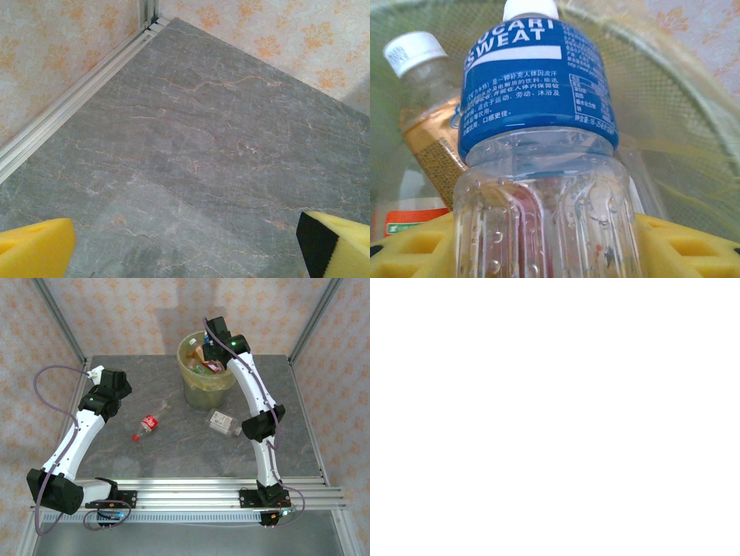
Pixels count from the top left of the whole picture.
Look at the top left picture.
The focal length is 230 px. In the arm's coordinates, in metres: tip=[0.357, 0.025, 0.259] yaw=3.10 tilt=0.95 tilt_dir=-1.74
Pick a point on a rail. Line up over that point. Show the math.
Rail: at (75, 98)
Where the gripper would land: (155, 248)
Offset right in the image ≈ -0.158 m
Offset up in the image ≈ 0.246 m
Image right, in the arm's axes = (cos(yaw), sin(yaw)) = (cos(3.10), sin(3.10)) = (-0.999, 0.042)
Image up, in the arm's axes = (-sin(yaw), cos(yaw)) = (-0.042, -0.999)
Move = offset right × image right + offset up × image up = -0.158 × (-0.999, 0.042) + 0.246 × (-0.042, -0.999) = (0.148, -0.252) m
New position = tip + move = (0.357, 0.025) + (0.148, -0.252) = (0.505, -0.227) m
Length of the move = √(0.148² + (-0.252)²) = 0.292 m
Lined up to begin with (within 0.02 m)? 0.292 ≥ 0.02, so no
